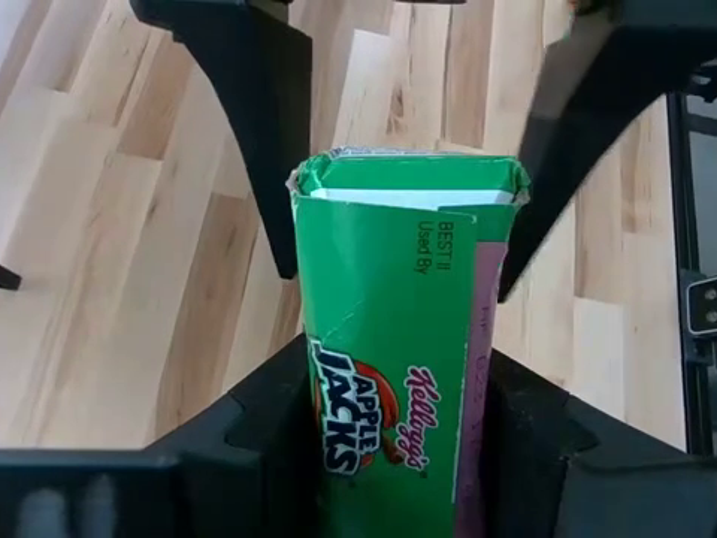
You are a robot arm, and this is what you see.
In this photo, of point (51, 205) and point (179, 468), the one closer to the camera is point (179, 468).
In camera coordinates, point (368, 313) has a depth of 74 mm.
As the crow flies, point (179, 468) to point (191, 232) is 369 mm.
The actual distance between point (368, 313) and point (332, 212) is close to 16 mm.
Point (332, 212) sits 72 mm from the camera.
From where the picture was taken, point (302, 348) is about 93 mm away.
